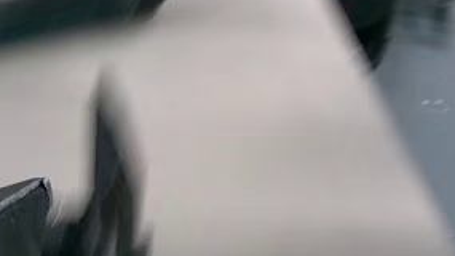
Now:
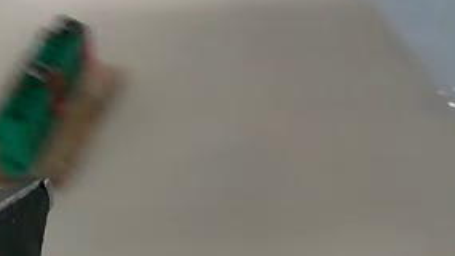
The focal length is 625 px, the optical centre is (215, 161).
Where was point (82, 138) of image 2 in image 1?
out of view
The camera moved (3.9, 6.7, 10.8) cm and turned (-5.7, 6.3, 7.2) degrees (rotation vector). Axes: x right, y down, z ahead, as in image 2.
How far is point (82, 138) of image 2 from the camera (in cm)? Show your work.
In image 1: out of view, so can't triangulate
Depth ≈ 16.7 cm
